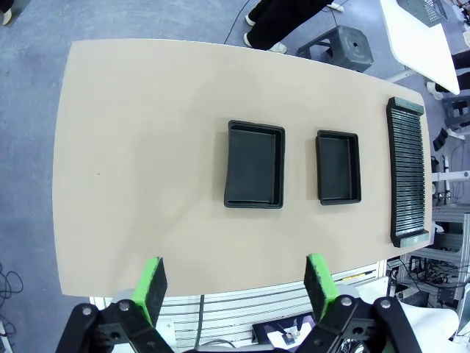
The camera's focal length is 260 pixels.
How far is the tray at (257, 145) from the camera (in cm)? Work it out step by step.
True size ~ 12.9 cm
Opposite edges: (228, 164), (283, 165)
Size in the image = sqrt((283 - 228)**2 + (165 - 164)**2) = 55 px
Distance from the camera = focal length * true size / size in the image = 260 * 12.9 / 55 = 61.0 cm
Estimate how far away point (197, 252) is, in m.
0.57
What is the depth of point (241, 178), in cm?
60.1
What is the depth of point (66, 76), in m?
0.49
